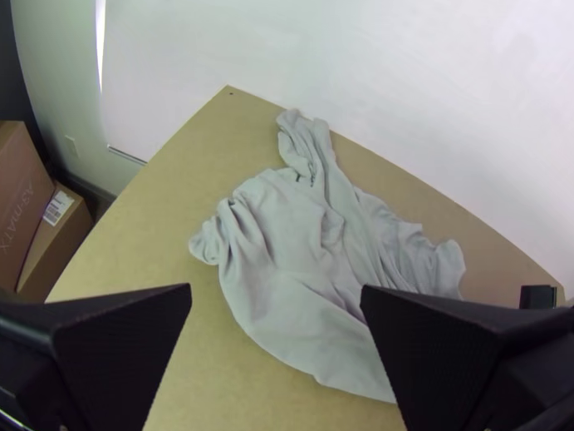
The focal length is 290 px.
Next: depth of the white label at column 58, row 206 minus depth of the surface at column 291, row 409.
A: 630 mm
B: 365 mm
A
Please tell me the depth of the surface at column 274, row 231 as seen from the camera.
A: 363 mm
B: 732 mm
A
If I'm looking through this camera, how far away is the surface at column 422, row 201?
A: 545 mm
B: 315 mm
A
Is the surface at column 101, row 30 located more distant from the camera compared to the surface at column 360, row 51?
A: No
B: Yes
B
